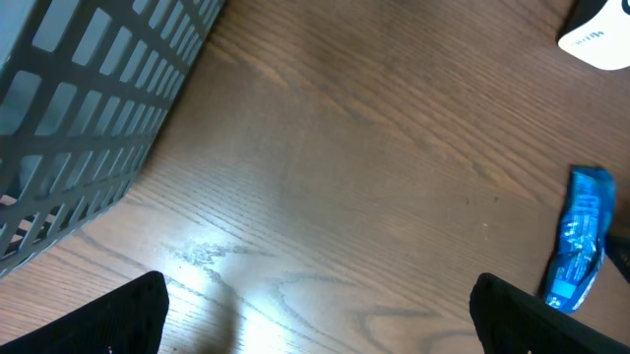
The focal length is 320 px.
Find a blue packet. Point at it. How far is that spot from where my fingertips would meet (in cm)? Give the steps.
Where the fingertips would meet: pixel (314, 290), depth ≈ 9.5 cm
Blue packet: pixel (589, 203), depth ≈ 41.1 cm
Forward = object depth - fingertip depth = 41.1 - 9.5 = 31.6 cm
Right of the fingertips ≈ 35.4 cm
Down from the fingertips ≈ -0.1 cm
Straight-line distance = sqrt(forward^2 + right^2 + down^2) = sqrt(31.6^2 + 35.4^2 + (-0.1)^2) = 47.5 cm
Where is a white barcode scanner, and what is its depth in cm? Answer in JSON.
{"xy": [596, 38], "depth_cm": 35.8}
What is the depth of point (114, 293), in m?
0.08
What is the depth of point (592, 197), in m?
0.41
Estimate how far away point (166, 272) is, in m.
0.36
